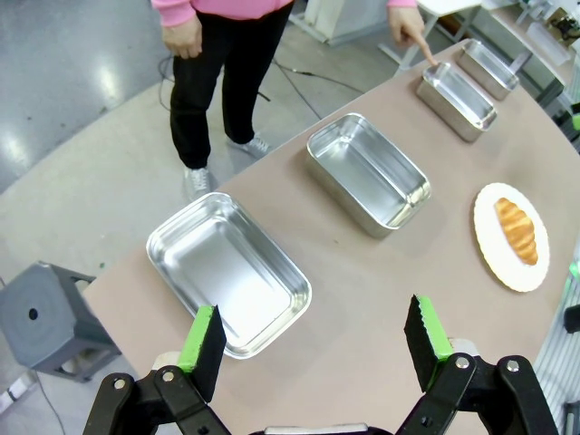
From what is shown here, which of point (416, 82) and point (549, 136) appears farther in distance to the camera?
point (549, 136)

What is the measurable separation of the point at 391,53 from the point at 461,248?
6.717ft

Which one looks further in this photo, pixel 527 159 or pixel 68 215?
pixel 68 215

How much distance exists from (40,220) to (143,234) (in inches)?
22.19

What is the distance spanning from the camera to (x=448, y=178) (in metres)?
0.563

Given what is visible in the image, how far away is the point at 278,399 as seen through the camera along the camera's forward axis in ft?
1.217

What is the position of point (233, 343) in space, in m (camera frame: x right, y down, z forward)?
(-0.070, 0.150, 0.387)

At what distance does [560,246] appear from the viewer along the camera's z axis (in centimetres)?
57.1

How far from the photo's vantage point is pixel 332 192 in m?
0.480

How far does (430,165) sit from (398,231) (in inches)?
6.54

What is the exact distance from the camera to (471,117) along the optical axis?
0.658 metres

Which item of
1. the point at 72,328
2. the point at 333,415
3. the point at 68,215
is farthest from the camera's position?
the point at 68,215

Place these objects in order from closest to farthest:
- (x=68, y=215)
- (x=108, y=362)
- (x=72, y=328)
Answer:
(x=72, y=328)
(x=108, y=362)
(x=68, y=215)

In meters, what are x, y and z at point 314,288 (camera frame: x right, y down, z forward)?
(0.034, 0.089, 0.437)

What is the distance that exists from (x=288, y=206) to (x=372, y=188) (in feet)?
0.476

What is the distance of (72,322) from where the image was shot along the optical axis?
0.728 metres

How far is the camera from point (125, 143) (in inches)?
58.27

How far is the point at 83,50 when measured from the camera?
1.668 m

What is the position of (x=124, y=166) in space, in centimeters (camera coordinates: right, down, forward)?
(-79.9, -27.1, 143.8)

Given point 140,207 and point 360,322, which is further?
point 140,207

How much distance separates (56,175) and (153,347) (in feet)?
4.781

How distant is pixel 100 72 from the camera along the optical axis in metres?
1.617

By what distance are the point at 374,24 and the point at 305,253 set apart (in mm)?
2368
